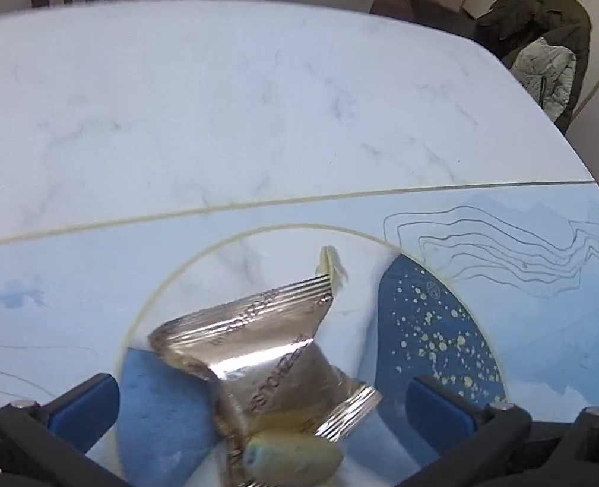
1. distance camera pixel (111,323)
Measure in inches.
8.7 in
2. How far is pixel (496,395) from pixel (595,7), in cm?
208.3 cm
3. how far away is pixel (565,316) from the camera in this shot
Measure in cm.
31.6 cm
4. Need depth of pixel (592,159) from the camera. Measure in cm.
169.1 cm
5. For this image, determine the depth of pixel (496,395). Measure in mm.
258 mm
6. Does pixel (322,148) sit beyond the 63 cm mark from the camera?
no
